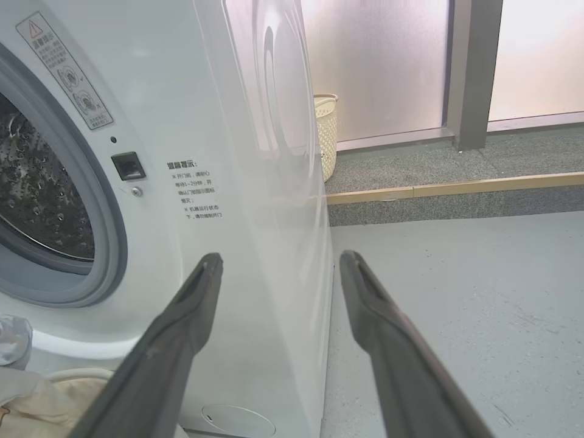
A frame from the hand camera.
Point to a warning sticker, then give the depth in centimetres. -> 64,70, 20.4 cm
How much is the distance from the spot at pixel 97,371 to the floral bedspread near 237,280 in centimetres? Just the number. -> no floral bedspread visible
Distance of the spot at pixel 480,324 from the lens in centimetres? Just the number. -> 61.1
